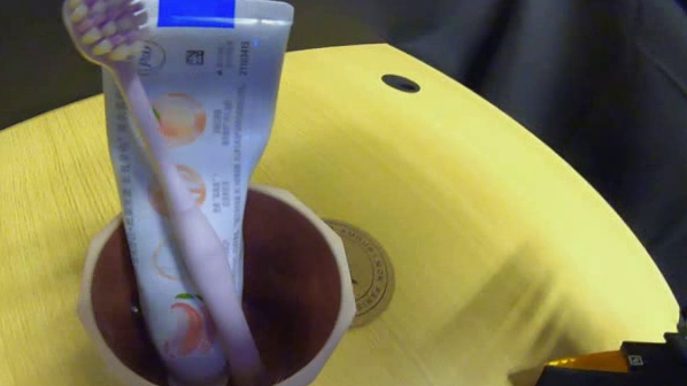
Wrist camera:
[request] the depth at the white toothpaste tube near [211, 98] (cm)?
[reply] The depth is 8.0 cm.
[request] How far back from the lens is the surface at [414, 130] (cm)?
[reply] 40.0 cm from the camera.
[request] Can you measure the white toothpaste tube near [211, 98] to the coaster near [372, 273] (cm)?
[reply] Close to 18.9 cm.
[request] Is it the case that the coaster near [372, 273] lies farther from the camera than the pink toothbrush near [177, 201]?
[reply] Yes.
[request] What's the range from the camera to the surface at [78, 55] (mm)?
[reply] 257 mm.
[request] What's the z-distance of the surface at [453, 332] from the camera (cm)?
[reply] It's roughly 22.6 cm from the lens.
